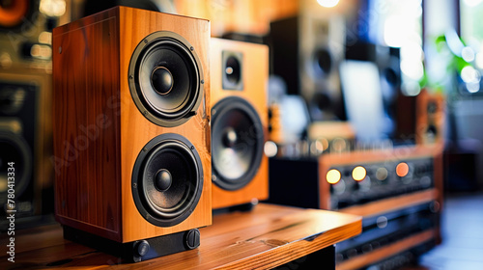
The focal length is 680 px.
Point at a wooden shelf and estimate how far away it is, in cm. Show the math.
Location: (392, 203)
Edge pixels: (339, 211), (437, 194)
Apparent size = √((437 − 339)² + (211 − 194)²) = 99 px
Actual size ≈ 31.0 cm
Depth = focal length × actual size / apparent size = 680 × 31.0 / 99 = 212.9 cm
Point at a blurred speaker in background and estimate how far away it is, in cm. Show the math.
Location: (310, 60)
Edge pixels: (298, 14), (327, 120)
Apparent size = √((327 − 298)² + (120 − 14)²) = 110 px
Actual size ≈ 35.0 cm
Depth = focal length × actual size / apparent size = 680 × 35.0 / 110 = 216.4 cm
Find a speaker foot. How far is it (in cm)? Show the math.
Location: (137, 246)
Edge pixels: (64, 237), (198, 246)
Apparent size = √((198 − 64)² + (246 − 237)²) = 134 px
Actual size ≈ 21.0 cm
Depth = focal length × actual size / apparent size = 680 × 21.0 / 134 = 106.6 cm
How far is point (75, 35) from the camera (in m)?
1.104
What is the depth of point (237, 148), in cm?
136.5
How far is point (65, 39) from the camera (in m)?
1.137
